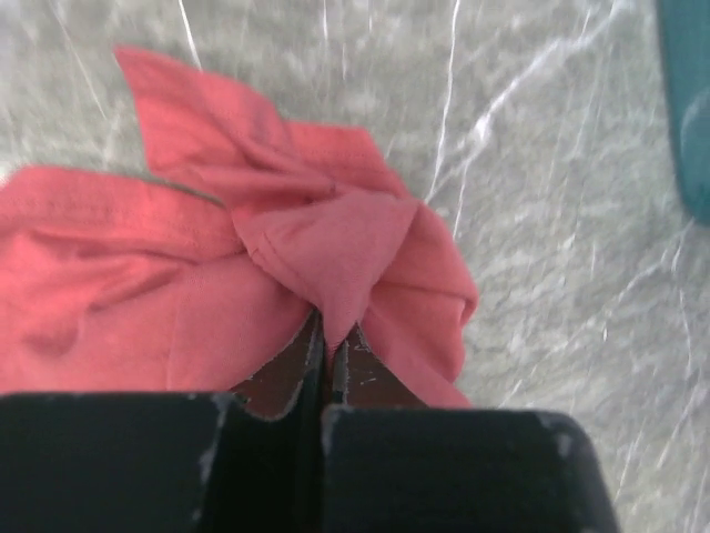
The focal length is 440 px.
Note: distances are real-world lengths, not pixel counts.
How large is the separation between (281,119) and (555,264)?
0.673 feet

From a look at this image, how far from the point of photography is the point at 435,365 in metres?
0.188

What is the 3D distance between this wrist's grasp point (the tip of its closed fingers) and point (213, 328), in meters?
0.053

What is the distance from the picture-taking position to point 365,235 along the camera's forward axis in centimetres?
15.4

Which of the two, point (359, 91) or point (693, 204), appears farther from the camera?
point (693, 204)

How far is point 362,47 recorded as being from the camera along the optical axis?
8.65 inches

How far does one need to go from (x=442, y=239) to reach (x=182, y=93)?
12.2 cm

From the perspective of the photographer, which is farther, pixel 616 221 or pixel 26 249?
pixel 616 221

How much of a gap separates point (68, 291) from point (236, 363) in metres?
0.079

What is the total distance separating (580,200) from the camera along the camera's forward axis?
0.294 m

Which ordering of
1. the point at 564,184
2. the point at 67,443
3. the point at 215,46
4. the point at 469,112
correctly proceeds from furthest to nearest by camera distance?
the point at 564,184 > the point at 469,112 > the point at 215,46 > the point at 67,443

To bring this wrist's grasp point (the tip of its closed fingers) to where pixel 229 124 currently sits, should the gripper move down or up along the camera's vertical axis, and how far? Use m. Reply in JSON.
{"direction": "up", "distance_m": 0.078}

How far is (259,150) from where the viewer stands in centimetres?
18.7

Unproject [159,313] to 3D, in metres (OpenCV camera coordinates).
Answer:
(-0.079, 0.018, 0.176)

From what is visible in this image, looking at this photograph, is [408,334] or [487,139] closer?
[408,334]

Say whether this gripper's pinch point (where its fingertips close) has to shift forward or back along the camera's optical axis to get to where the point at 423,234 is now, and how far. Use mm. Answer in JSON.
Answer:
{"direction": "forward", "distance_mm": 25}

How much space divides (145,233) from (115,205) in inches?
0.63

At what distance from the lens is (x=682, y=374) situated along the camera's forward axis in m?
0.372

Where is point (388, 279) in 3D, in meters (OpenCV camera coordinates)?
(0.015, 0.004, 0.179)

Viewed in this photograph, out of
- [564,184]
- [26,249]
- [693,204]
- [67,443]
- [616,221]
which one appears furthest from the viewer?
[693,204]

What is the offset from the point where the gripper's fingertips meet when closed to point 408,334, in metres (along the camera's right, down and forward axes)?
(0.029, 0.010, 0.033)

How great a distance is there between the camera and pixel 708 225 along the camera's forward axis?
35.1 cm

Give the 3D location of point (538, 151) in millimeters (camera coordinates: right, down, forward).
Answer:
(117, -75, 274)

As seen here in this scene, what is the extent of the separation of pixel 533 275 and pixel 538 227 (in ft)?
0.106

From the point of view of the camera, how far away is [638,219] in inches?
12.60

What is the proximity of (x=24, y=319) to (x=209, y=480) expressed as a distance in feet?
0.608

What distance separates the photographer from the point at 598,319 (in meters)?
0.318
